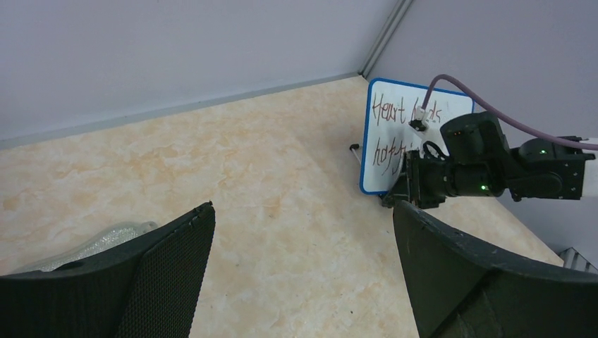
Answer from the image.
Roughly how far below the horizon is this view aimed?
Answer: roughly 45°
